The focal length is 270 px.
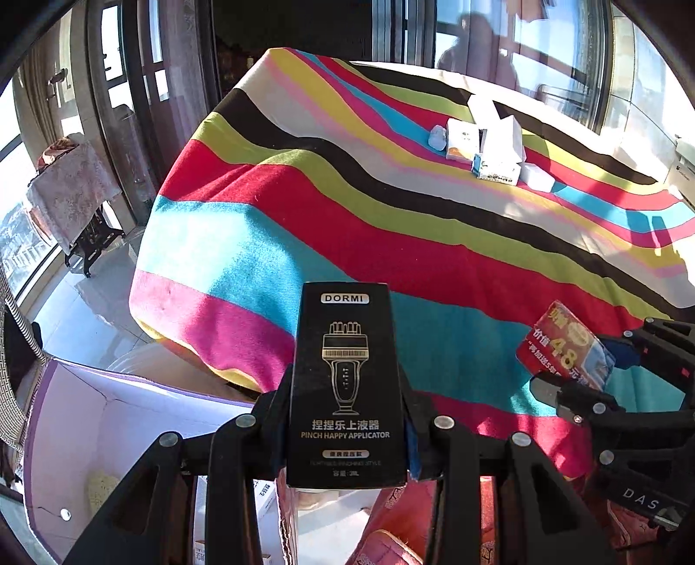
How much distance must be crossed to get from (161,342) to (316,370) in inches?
8.12

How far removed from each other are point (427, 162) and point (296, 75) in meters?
0.222

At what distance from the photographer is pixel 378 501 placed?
0.528 ft

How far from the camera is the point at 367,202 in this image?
237 millimetres

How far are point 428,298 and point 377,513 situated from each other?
0.534 feet

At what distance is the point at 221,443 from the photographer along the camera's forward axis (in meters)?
0.064

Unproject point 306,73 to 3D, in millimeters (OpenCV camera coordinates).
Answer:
(-50, -308, 265)

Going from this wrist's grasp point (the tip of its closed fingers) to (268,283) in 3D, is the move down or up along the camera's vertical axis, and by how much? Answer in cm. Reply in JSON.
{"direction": "up", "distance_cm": 4.4}

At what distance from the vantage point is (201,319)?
148 millimetres

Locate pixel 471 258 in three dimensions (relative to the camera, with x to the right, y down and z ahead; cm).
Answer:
(10.2, -3.3, 19.6)

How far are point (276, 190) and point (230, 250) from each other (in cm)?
5.8

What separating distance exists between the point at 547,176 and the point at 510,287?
11.97 inches

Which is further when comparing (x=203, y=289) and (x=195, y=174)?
(x=195, y=174)

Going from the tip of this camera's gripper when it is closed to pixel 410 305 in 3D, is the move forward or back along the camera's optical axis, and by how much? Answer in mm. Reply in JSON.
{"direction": "forward", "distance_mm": 36}

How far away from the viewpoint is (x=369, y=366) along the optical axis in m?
0.092

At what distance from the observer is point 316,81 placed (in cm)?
27.6

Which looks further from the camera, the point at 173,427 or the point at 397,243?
the point at 173,427

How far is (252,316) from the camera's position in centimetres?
14.5

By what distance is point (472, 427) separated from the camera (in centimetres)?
11.3

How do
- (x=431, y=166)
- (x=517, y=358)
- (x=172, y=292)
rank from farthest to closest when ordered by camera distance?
(x=431, y=166)
(x=172, y=292)
(x=517, y=358)

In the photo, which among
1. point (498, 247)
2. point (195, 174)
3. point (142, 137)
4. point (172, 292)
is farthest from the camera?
point (142, 137)

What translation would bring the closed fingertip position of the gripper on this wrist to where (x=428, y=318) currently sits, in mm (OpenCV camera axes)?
(52, -24, 29)

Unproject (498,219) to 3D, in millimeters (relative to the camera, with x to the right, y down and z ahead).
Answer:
(164, -85, 241)

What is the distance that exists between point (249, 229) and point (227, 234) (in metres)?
0.015

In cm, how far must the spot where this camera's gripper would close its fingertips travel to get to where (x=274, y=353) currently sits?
3.8

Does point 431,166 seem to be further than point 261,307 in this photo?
Yes

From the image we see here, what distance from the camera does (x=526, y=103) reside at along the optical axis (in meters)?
0.342
